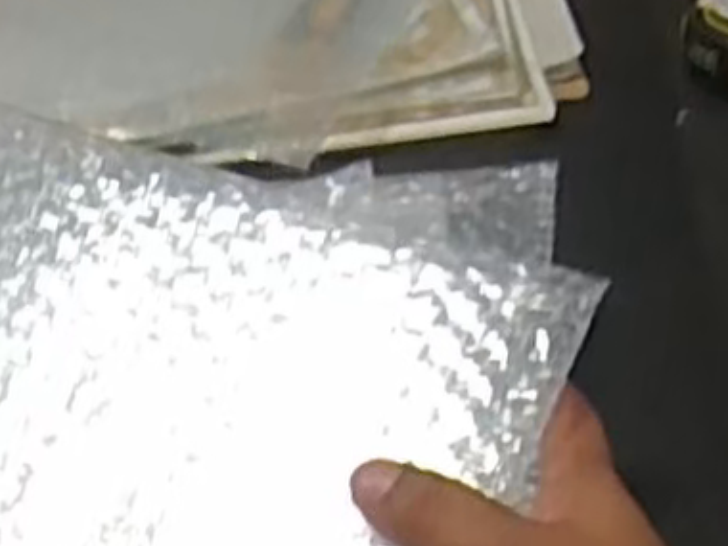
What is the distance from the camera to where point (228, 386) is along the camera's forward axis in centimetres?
40.0

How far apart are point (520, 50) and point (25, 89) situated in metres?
0.23

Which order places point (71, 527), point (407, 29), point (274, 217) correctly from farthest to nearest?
point (407, 29)
point (274, 217)
point (71, 527)

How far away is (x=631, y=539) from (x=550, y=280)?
8.5cm

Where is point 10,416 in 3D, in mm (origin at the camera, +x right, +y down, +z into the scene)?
(-104, 42, 405)

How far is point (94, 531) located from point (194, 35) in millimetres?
328

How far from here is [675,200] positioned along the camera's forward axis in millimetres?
556

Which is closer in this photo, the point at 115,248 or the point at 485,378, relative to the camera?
the point at 485,378

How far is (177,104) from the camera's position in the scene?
2.029ft

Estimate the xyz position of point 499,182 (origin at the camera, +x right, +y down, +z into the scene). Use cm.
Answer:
(4.7, -3.1, 46.6)

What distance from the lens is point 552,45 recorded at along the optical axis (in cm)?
62.7

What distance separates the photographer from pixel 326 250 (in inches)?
16.43

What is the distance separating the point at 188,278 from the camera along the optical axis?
0.42 meters

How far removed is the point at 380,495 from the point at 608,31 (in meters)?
0.36

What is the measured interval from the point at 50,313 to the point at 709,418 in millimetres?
225

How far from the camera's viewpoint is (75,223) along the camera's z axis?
1.425 feet

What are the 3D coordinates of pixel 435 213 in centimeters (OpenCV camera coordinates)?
(2.4, -2.0, 44.8)

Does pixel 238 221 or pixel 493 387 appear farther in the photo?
pixel 238 221

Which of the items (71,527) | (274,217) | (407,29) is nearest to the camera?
(71,527)

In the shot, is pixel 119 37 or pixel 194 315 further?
pixel 119 37

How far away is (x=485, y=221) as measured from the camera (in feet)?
1.47

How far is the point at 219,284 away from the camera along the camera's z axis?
41.6 cm

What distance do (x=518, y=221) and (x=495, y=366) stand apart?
79mm
